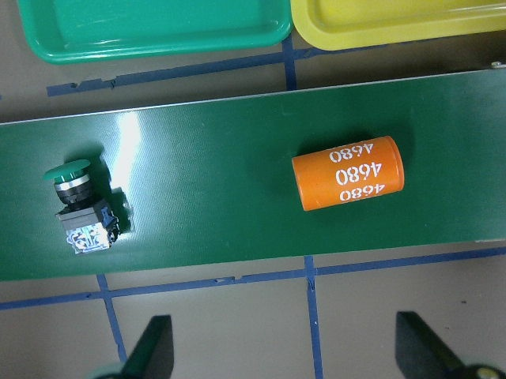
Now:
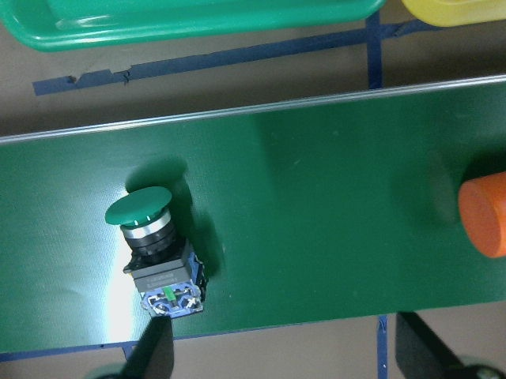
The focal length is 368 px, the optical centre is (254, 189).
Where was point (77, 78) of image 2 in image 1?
[77, 84]
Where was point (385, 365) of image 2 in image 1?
[316, 322]
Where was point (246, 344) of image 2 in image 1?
[202, 299]
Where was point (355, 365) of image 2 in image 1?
[291, 321]
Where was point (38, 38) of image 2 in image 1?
[51, 55]
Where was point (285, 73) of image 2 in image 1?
[225, 83]
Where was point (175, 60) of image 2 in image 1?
[147, 72]
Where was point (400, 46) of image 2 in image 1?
[308, 64]
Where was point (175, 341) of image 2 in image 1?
[146, 294]
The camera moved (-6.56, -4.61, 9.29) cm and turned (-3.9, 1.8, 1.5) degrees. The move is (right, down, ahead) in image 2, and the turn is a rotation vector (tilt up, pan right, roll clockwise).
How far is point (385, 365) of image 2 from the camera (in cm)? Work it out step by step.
In image 1: (316, 322)
Lens distortion: small
With the camera's turn undone = (316, 322) rotated by (3.9, -1.8, -1.5) degrees = (306, 292)
Shift in x = 306 - 385 = -79 px
Pixels from centre = 306 - 254 = 52 px
Depth = (focal length · move right - pixels from centre · move ahead) / shift = (368 · (-6.56) - 52 · 9.29) / (-79) = (-2414.08 - 483.08) / (-79) = -2897.16 / (-79) = 36.7 cm
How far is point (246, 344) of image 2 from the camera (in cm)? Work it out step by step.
In image 1: (202, 299)
Lens distortion: small
With the camera's turn undone = (202, 299) rotated by (3.9, -1.8, -1.5) degrees = (194, 274)
Shift in y = 274 - 344 = -70 px
Pixels from centre = 274 - 189 = 85 px
Depth = (focal length · move down - pixels from centre · move ahead) / shift = (368 · (-4.61) - 85 · 9.29) / (-70) = (-1696.48 - 789.65) / (-70) = -2486.13 / (-70) = 35.5 cm
